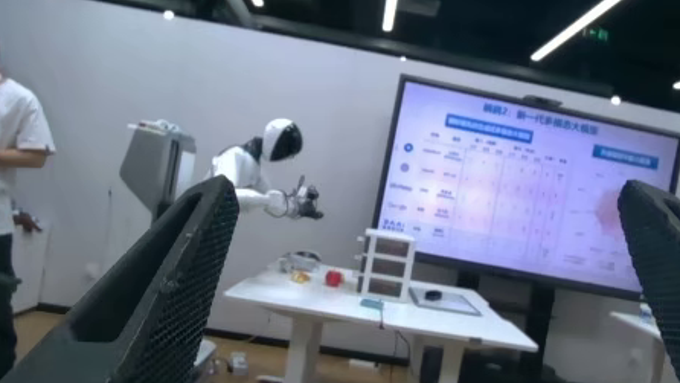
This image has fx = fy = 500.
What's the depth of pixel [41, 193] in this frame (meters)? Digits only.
3.634
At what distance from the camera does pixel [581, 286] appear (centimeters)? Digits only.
305.8
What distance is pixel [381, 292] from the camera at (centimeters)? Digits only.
221.7
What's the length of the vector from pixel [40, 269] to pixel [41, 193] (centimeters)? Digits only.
52.6
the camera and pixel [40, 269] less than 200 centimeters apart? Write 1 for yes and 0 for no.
0
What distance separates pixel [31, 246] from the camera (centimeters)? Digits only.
340.6
